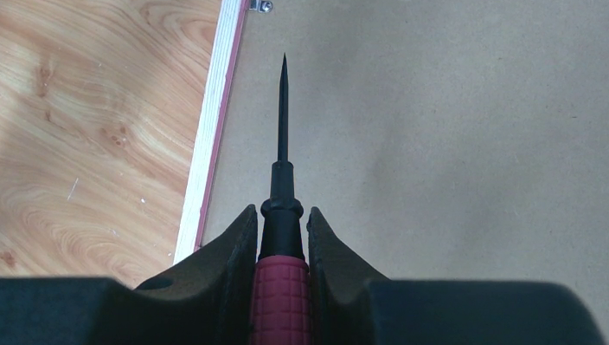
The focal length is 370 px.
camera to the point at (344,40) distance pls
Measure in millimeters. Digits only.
233
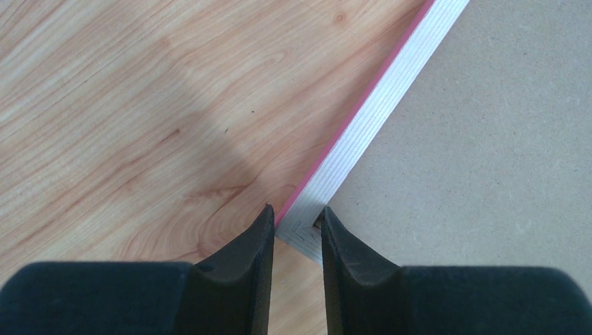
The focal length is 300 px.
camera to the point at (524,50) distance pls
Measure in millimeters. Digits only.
158
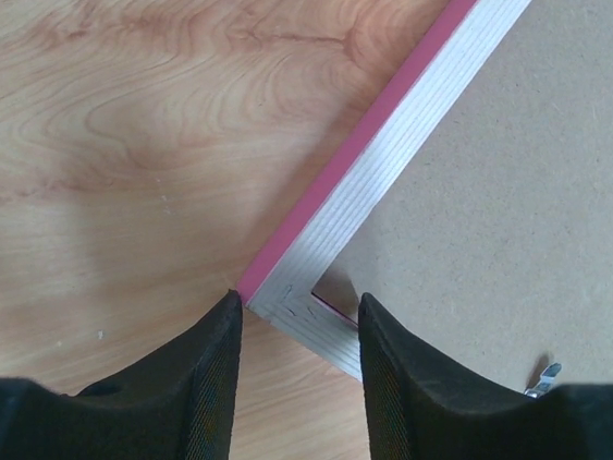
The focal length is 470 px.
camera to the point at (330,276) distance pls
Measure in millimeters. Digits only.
156
